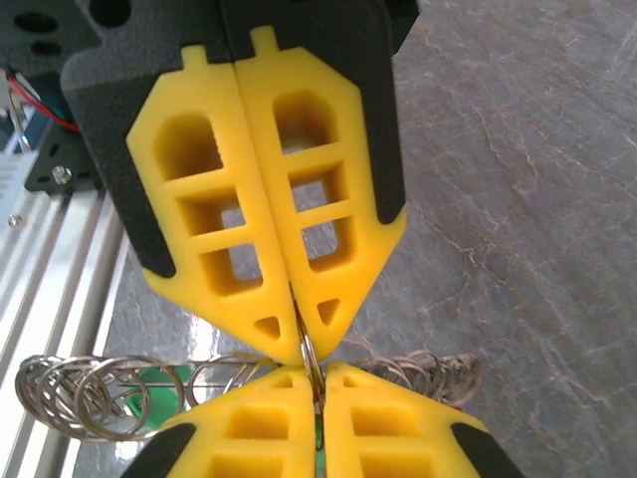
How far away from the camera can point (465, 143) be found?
31.2 centimetres

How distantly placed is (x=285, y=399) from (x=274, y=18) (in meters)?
0.066

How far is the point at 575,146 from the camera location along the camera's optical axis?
11.77 inches

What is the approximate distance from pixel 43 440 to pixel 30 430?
11 mm

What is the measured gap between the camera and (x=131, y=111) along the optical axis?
0.207 feet

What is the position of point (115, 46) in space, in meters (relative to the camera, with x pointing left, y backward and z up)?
(0.033, -0.061, 0.030)

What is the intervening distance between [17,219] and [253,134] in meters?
0.333

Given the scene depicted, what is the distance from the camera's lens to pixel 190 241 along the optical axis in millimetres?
72

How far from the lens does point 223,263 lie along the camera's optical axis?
0.277 ft

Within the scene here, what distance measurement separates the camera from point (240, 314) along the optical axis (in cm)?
7.8

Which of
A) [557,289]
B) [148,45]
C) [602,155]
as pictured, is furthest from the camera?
[602,155]

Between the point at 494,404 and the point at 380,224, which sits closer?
the point at 380,224

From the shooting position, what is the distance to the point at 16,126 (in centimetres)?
36.6

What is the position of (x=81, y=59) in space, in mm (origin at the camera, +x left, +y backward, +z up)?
(38, -61, 28)

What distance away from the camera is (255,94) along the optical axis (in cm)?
6.5

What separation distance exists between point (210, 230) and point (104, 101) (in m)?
0.030

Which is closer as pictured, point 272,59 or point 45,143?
point 272,59
